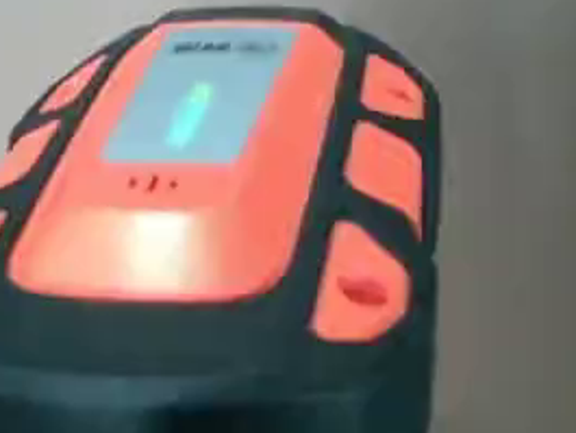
1. Answer this for the image: point 553,183 closer to the camera than the point located at 183,255?
No.
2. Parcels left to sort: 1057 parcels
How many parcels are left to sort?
1057 parcels
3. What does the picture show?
A blurry close-up of an orange and black device with a pale panel on top, against a plain grey background.
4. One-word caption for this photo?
Device
5. If you measured straight from the point located at 183,255 to point 405,425 with a ruler, what would you get in inches? Tell me briefly.
approx 1.1 inches
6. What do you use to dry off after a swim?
A towel
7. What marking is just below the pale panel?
A row of small dark marks
8. depth check: point 531,347 vs point 405,425, which is farther
Answer in a sentence.
That would be point 531,347.
9. How far away from the viewer does point 527,94 sit in inches? Answer in a sentence.
I'd say 12.2 inches.
